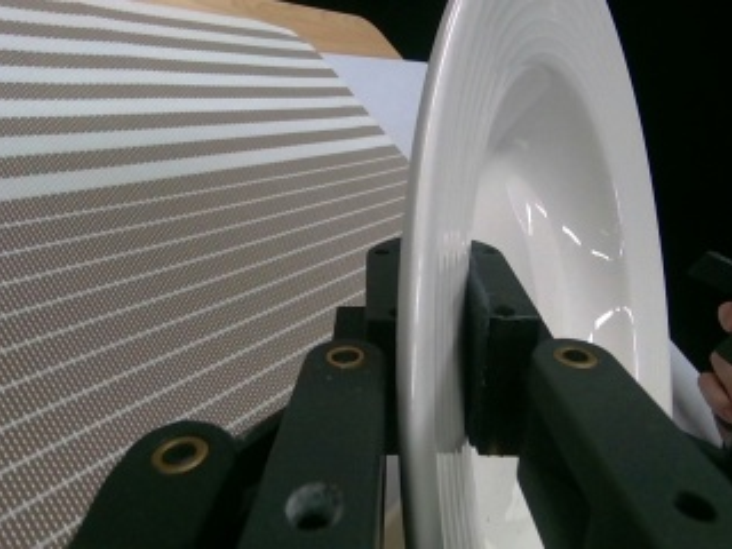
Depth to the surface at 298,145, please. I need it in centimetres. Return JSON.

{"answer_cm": 34.6}

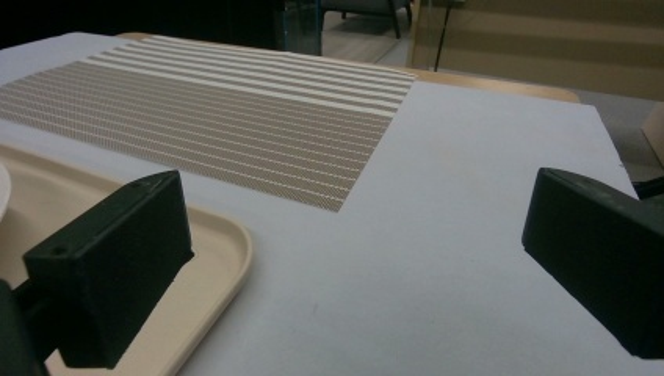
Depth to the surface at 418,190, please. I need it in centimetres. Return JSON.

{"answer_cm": 24.9}

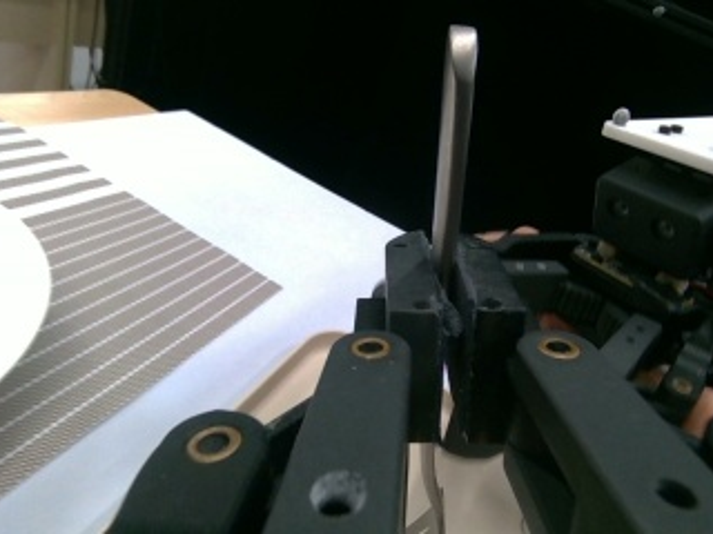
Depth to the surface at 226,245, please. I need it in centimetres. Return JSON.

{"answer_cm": 38.1}

